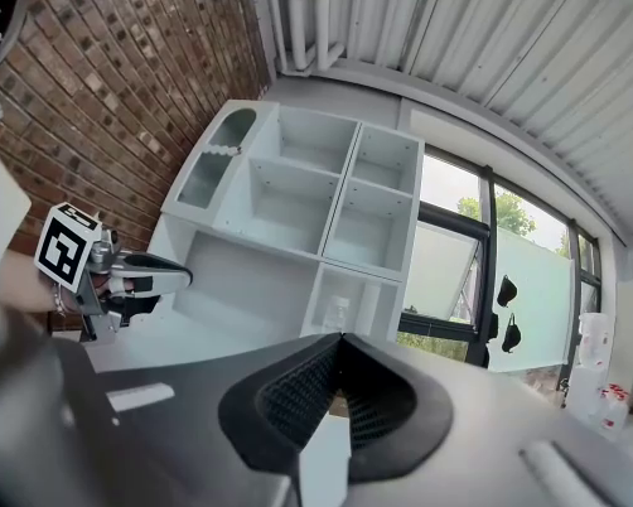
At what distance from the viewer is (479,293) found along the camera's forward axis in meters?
1.080

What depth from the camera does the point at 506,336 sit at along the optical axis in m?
1.018

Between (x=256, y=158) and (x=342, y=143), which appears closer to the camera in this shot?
(x=256, y=158)

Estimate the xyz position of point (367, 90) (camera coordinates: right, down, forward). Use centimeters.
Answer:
(36.3, -128.4, 116.4)

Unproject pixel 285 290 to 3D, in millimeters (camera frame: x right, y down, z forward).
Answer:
(-149, 177, 909)

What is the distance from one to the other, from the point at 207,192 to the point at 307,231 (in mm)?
508

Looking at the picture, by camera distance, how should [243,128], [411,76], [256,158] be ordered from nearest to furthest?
[256,158], [243,128], [411,76]

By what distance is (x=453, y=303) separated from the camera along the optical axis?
3.897ft

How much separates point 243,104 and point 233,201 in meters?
0.505

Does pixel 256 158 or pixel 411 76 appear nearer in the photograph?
pixel 256 158

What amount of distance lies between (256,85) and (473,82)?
1.619m

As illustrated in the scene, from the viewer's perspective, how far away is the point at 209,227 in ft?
2.149

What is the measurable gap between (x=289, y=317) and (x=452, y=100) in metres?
1.838

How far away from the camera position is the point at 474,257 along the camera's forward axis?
120.7 cm

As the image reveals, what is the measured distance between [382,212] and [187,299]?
1.084m

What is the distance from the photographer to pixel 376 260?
0.840 meters

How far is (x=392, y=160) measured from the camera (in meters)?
0.845

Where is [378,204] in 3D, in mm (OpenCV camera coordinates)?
(263, -207, 763)

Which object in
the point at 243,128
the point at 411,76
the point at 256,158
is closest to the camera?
the point at 256,158

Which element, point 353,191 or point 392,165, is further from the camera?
point 392,165

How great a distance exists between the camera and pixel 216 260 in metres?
0.950

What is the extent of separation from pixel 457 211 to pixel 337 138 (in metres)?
1.135

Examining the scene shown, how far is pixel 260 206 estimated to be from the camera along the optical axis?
91.9 cm
